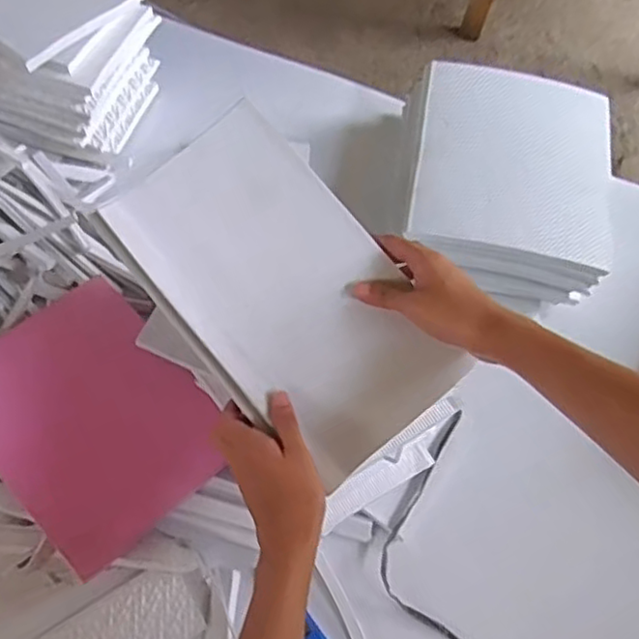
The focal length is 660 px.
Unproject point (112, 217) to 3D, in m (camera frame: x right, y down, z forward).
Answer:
(-0.154, -0.076, 0.483)

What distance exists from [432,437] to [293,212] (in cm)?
30.2

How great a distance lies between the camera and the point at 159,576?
618 mm

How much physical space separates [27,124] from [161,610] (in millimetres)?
602

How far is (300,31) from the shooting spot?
119.8 centimetres

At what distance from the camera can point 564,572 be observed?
684 mm

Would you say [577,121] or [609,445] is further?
[577,121]

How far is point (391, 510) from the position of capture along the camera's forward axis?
2.180 feet

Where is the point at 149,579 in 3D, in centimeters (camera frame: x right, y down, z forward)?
(-16.3, 25.0, 61.5)

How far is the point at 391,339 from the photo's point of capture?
495mm

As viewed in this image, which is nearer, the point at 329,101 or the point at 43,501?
the point at 43,501

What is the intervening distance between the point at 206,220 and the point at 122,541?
335 mm

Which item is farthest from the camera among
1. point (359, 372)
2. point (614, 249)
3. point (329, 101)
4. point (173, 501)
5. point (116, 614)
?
point (329, 101)

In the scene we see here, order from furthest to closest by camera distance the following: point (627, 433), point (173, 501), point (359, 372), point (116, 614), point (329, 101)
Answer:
point (329, 101) > point (173, 501) > point (116, 614) > point (359, 372) > point (627, 433)

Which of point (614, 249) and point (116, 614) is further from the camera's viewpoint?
point (614, 249)

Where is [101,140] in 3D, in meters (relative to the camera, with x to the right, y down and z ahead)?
(-0.281, -0.229, 0.834)

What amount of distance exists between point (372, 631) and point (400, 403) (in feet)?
0.879

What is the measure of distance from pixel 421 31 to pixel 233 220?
2.755ft

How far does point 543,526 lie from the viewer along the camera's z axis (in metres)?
0.698

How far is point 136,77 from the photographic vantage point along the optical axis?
892 millimetres

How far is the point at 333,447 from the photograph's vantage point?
1.572ft

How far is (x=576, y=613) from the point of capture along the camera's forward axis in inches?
26.34

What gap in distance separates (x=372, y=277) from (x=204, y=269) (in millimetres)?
128
